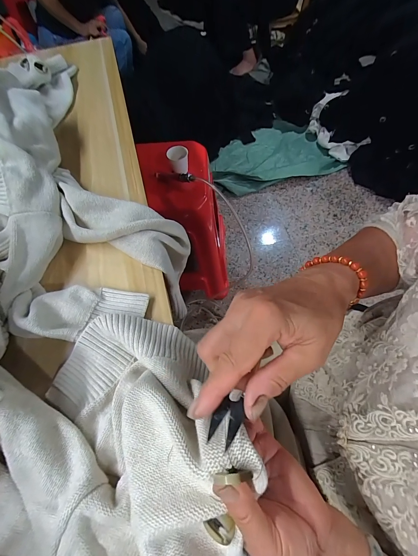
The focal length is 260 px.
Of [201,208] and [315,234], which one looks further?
[315,234]

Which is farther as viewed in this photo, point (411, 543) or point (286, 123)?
point (286, 123)

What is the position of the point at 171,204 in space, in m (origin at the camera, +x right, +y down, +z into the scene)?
(-0.105, -0.209, 0.742)

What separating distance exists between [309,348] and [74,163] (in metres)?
0.539

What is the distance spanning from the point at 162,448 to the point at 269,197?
4.385ft

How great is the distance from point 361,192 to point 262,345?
151.5 cm

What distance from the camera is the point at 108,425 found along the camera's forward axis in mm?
279

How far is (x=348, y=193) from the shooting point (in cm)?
138.7

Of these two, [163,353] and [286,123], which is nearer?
[163,353]

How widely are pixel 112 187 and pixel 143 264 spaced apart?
0.634ft

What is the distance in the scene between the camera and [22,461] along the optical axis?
0.822 ft

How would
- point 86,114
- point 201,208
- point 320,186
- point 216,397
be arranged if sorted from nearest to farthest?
point 216,397 < point 86,114 < point 201,208 < point 320,186

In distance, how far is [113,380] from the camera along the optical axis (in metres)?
0.320

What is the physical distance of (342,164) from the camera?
4.891 feet

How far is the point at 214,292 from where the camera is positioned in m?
1.089

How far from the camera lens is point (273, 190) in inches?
55.19

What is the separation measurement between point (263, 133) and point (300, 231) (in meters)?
0.741

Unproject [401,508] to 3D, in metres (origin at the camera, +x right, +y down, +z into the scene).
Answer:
(0.168, 0.201, 0.230)

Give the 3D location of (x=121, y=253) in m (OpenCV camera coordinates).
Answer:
(-0.136, -0.038, 0.409)

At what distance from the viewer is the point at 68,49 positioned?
685 millimetres

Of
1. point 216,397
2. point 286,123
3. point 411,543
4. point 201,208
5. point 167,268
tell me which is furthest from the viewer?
point 286,123

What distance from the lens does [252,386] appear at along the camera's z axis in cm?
18.1

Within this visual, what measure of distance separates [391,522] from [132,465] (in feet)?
0.769
